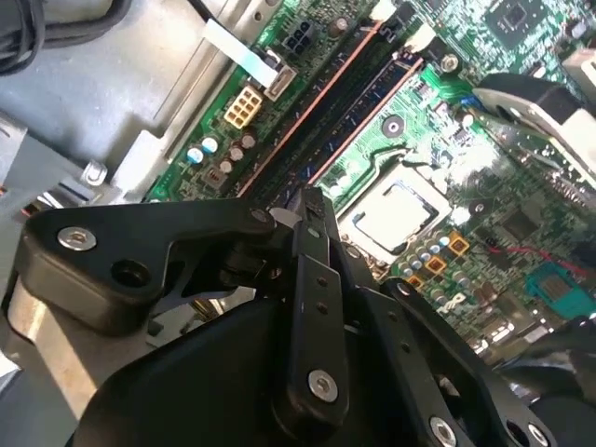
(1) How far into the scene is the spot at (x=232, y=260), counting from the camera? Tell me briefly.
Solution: Maybe 4.2 inches.
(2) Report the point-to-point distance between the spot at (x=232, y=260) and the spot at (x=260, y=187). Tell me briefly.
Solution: About 4.0 inches, straight-line.
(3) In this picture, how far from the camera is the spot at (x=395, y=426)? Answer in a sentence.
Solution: Its depth is about 2.6 inches.
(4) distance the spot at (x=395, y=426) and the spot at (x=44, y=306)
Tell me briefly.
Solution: 2.6 inches
